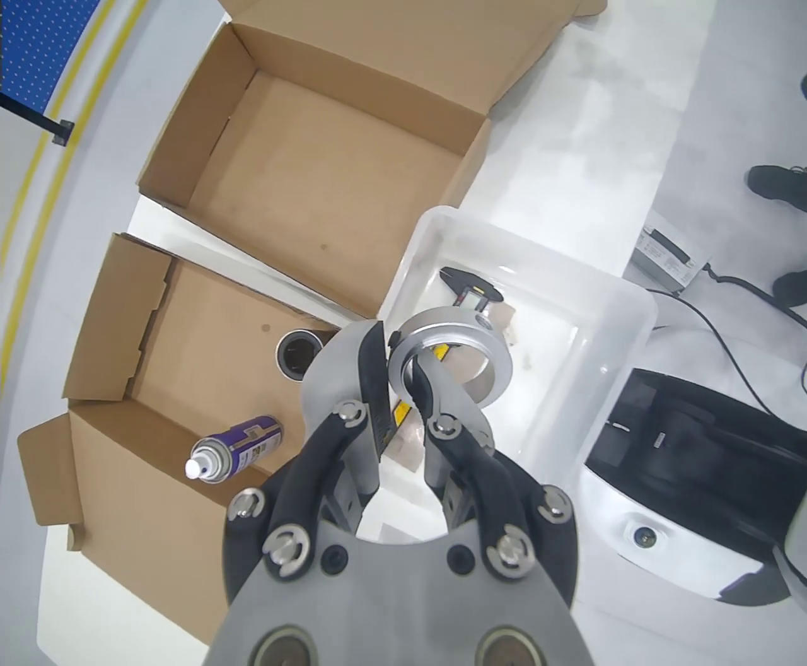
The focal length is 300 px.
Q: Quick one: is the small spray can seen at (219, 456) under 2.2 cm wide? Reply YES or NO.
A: NO
